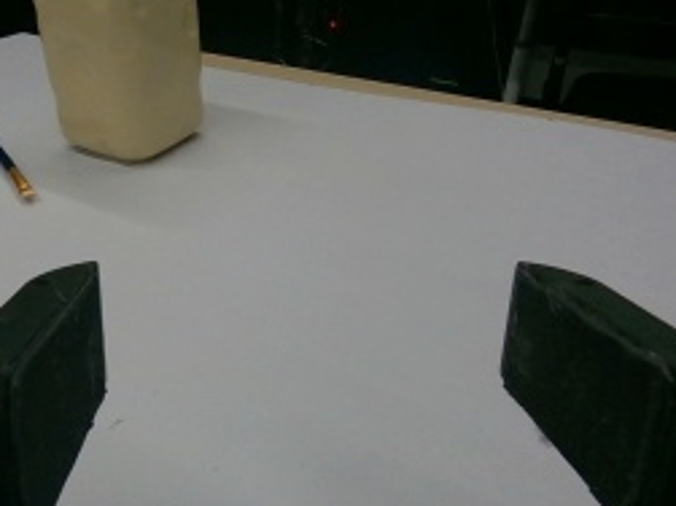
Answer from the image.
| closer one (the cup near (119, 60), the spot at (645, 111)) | cup near (119, 60) |
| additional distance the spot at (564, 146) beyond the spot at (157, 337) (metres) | 0.191 |
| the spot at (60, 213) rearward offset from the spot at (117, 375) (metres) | 0.100 |
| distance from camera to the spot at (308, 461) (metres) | 0.197 |
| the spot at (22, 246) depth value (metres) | 0.290 |
